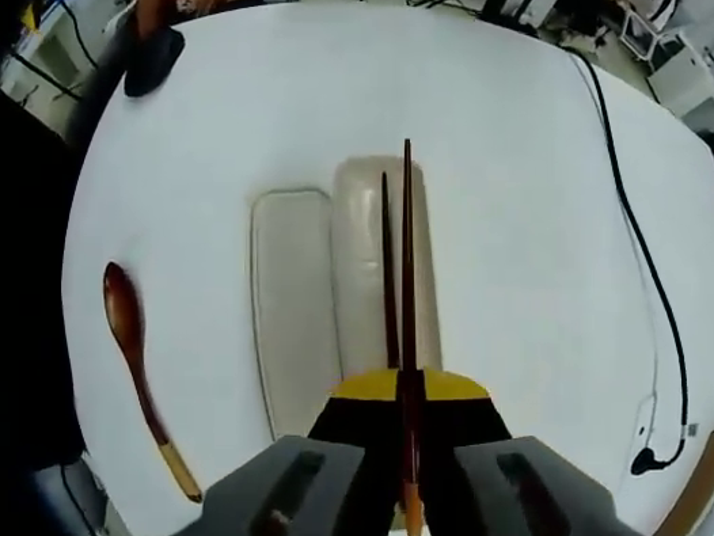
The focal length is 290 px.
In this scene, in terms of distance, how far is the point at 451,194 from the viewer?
183 millimetres

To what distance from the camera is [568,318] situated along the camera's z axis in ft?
0.57

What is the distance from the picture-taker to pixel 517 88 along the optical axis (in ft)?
0.66

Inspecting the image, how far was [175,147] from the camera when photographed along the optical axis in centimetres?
18.2

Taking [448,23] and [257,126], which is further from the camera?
[448,23]

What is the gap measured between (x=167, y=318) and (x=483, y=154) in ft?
0.85

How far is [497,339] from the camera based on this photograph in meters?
0.17

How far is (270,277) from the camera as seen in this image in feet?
0.56

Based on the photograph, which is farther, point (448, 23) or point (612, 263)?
point (448, 23)

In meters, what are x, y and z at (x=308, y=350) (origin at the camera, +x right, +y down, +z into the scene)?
(-0.029, 0.049, 0.164)

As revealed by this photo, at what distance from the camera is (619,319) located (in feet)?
0.57

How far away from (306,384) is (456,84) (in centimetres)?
25.6

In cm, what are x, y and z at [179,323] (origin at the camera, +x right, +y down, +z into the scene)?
(-12.1, 3.9, 16.5)

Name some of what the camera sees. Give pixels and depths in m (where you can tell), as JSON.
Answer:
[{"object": "open cream cutlery case", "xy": [361, 278], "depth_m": 0.165}, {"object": "wooden spoon", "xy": [130, 360]}]

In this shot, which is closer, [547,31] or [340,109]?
[340,109]

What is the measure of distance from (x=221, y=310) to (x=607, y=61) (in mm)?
2888

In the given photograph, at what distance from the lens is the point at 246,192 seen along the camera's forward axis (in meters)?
0.18

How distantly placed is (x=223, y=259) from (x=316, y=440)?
13.6cm
